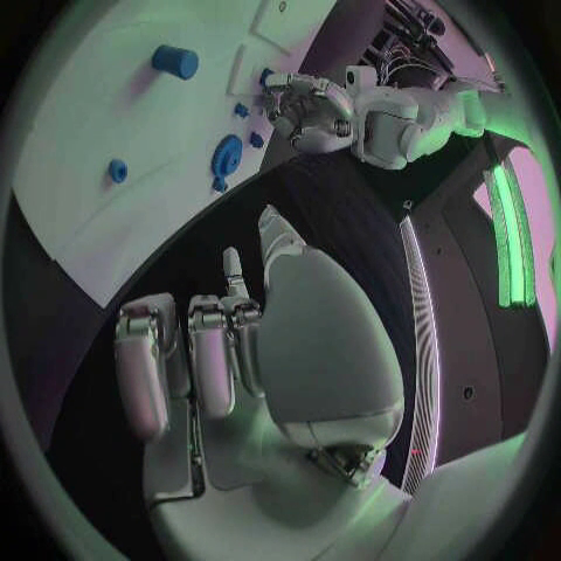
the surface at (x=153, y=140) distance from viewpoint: 0.092m.
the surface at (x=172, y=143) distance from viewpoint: 0.114m.
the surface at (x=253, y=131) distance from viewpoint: 0.229m.
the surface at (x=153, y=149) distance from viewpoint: 0.098m.
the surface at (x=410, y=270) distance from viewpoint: 1.488m.
